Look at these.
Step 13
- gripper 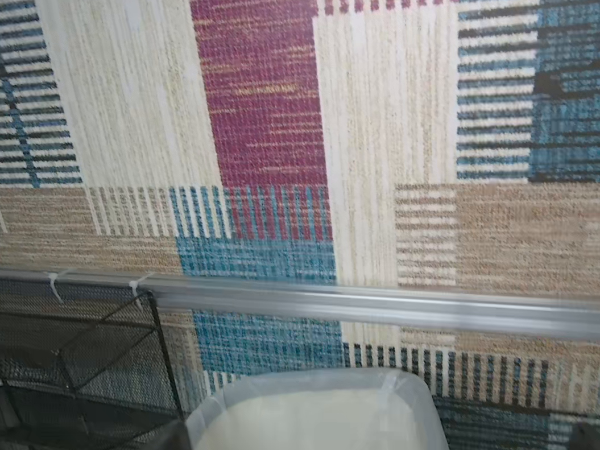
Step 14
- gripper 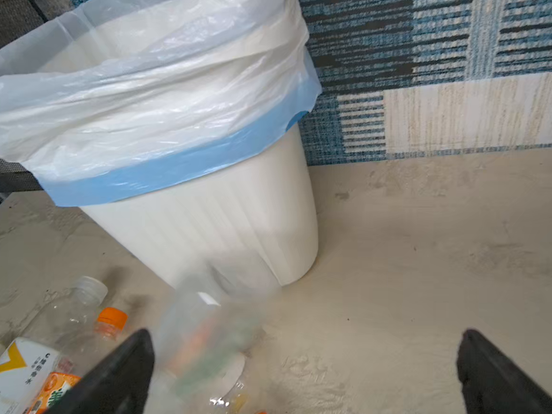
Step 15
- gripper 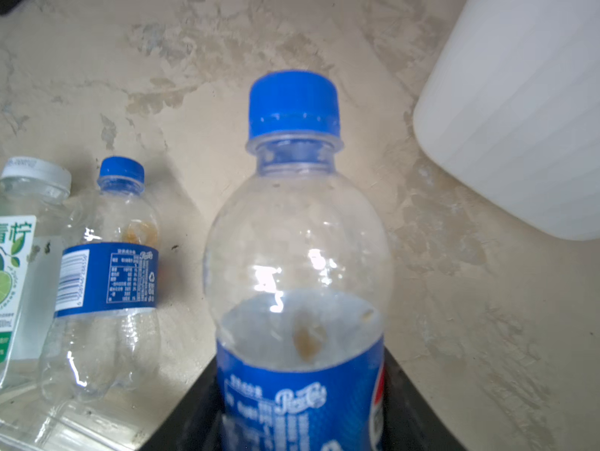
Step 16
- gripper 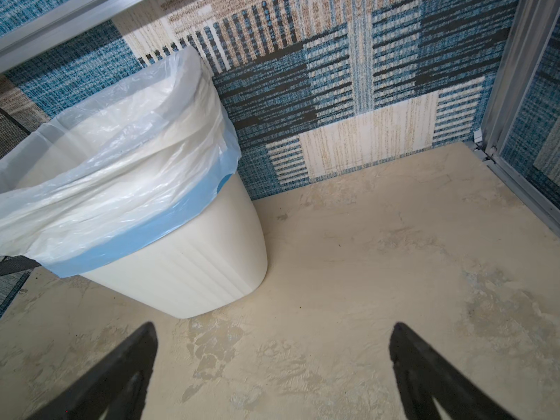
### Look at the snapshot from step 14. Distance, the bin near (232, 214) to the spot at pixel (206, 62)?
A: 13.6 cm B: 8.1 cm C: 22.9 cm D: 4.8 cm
A

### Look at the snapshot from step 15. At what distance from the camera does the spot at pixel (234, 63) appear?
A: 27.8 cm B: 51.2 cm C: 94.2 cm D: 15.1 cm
A

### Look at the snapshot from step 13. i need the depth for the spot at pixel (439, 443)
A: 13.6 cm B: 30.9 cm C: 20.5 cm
B

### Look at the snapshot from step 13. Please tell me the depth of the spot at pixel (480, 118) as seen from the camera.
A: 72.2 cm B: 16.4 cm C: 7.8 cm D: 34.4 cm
D

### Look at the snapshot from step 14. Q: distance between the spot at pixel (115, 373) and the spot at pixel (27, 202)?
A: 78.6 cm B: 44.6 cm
A

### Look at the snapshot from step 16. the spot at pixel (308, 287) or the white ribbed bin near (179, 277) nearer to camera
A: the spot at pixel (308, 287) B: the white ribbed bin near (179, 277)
B

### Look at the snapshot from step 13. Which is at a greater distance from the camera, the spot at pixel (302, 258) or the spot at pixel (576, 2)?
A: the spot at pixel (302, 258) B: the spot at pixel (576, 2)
A

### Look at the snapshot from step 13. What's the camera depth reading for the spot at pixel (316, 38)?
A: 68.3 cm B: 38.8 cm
B

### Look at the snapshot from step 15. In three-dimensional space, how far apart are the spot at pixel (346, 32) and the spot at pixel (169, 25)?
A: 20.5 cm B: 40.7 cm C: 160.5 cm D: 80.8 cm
A

